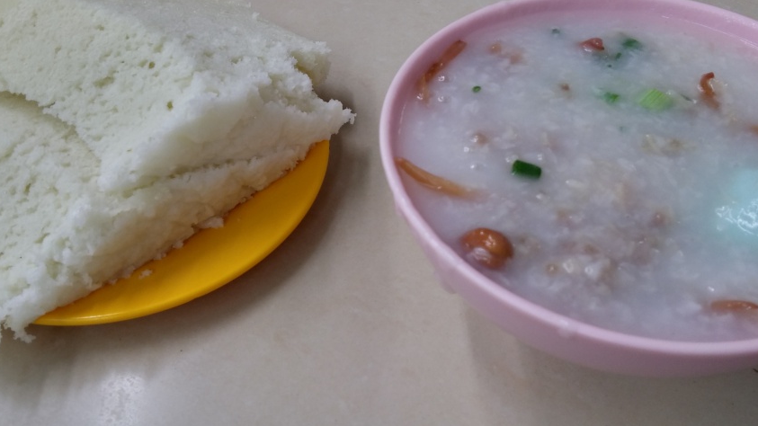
the orange shredded ingredient @ (x=432, y=180) compared to the white sponge cake @ (x=149, y=74), nearer: the orange shredded ingredient
required jaw opening for the orange shredded ingredient @ (x=432, y=180): 0.3 cm
